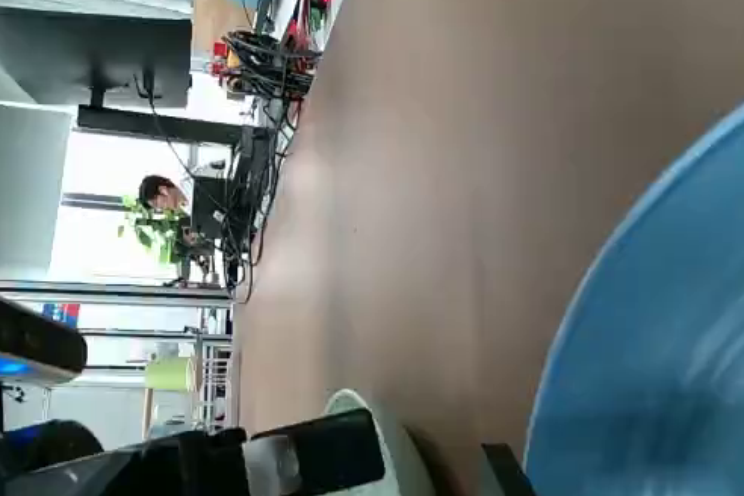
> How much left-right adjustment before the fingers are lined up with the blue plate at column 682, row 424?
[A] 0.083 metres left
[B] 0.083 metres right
B
